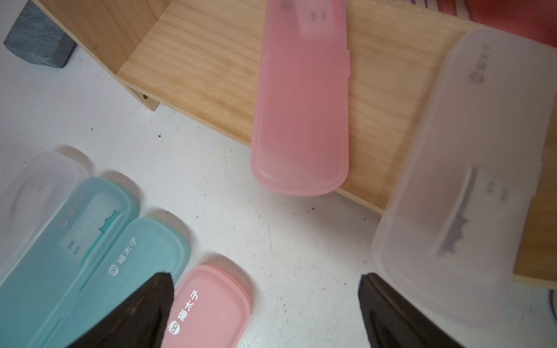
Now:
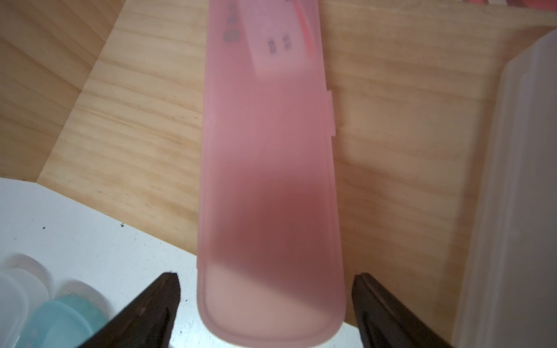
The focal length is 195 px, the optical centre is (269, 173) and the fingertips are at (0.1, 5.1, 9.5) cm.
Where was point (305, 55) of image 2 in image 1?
[335, 26]
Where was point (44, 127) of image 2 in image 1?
[131, 36]
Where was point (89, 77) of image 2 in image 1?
[165, 11]
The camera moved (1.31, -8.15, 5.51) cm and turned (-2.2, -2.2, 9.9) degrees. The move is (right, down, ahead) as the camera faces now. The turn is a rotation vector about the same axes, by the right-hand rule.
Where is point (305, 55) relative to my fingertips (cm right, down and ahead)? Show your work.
Match in image 1: (335, 26)
Lens distortion: small, but non-square pixels can throw off triangulation
Depth by eye ≈ 12.1 cm
Right of the camera ≈ 2.3 cm
Down from the camera ≈ -6.8 cm
Offset = (right, down, depth) - fingertips = (2.3, -6.8, 12.1) - (0.1, 5.1, 9.5) = (2.2, -11.9, 2.6) cm
Between the fingers? no
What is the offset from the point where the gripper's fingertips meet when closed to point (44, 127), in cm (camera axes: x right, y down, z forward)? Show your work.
Match in image 1: (131, 36)
Lens distortion: small, but non-square pixels can throw off triangulation
Depth by eye ≈ 14.7 cm
Right of the camera ≈ -17.0 cm
Down from the camera ≈ -3.3 cm
Offset = (right, down, depth) - fingertips = (-17.0, -3.3, 14.7) - (0.1, 5.1, 9.5) = (-17.1, -8.4, 5.2) cm
Between the fingers? no
